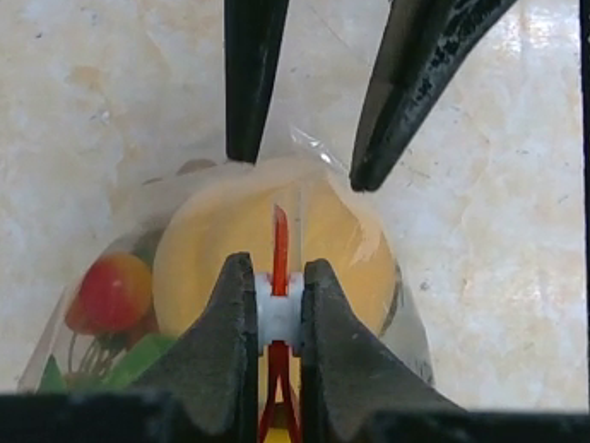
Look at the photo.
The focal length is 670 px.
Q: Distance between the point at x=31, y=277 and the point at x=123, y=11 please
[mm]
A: Around 162 mm
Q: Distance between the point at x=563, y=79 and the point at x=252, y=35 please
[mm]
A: Around 300 mm
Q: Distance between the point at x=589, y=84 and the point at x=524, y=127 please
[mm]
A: Around 42 mm
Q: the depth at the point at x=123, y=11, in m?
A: Around 0.377 m
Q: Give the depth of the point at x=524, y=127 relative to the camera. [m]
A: Around 0.360 m
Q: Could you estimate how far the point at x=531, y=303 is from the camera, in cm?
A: Around 36.0 cm
